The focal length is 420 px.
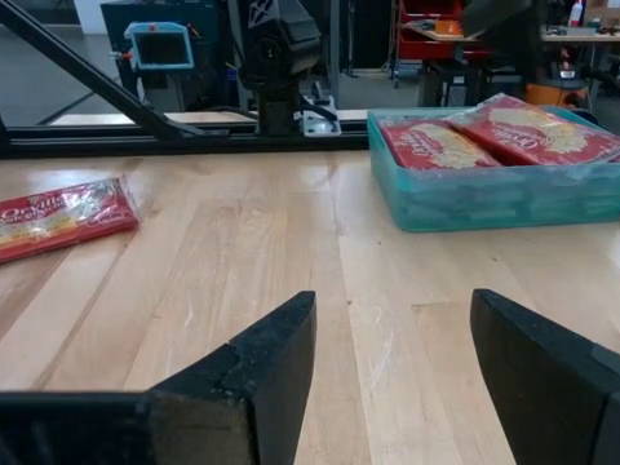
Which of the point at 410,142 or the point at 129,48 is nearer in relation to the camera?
the point at 410,142

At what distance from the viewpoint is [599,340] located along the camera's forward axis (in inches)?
10.43

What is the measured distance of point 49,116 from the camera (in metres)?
3.20

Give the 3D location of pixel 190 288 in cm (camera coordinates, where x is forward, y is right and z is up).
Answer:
(33.2, -9.1, -4.3)

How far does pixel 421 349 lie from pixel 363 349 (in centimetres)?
3.8

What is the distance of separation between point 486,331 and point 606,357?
1.14 inches

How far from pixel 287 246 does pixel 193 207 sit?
12.5 centimetres

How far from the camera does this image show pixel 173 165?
0.53m

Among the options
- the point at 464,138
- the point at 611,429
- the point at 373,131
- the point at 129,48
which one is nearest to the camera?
the point at 611,429

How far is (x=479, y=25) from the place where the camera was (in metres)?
0.34

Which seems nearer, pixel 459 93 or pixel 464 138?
pixel 464 138

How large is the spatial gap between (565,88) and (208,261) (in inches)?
115.59

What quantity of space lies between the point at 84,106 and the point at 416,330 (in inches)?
148.21

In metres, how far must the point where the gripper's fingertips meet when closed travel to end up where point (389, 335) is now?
0.18

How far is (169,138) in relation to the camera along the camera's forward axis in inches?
21.70

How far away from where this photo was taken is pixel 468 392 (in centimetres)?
23.9

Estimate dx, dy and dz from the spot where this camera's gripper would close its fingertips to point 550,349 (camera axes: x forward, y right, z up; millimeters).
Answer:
(-40, 20, -1)

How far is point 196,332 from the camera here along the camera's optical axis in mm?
293

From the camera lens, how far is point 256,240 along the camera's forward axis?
1.267 ft

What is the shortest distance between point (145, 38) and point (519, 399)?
2603mm

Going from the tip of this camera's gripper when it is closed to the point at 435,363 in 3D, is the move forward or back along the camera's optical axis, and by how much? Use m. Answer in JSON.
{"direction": "forward", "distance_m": 0.151}

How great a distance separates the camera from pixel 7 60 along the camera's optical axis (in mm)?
4484

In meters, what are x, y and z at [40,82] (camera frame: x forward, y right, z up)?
(3.885, -2.341, 1.317)

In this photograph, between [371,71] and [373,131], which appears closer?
[373,131]

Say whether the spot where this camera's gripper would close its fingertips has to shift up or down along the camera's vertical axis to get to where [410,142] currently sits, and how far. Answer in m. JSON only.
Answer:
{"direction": "up", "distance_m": 0.114}

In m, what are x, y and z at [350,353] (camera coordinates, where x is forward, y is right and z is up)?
(0.270, 0.027, -0.079)

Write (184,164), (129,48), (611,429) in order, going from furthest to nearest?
(129,48)
(184,164)
(611,429)
